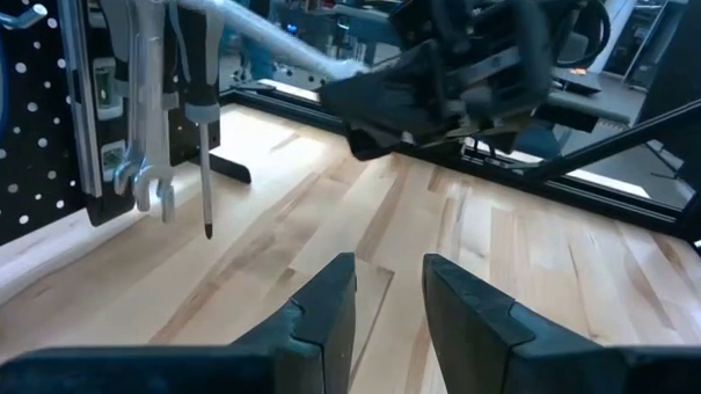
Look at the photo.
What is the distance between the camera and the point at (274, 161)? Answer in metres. 0.492 m
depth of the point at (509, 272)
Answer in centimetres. 37.5 cm
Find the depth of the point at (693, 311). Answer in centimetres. 37.4 cm
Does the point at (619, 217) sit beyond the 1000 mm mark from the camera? Nope
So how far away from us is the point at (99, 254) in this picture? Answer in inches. 11.8 in
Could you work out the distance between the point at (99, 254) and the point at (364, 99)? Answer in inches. 9.6 in
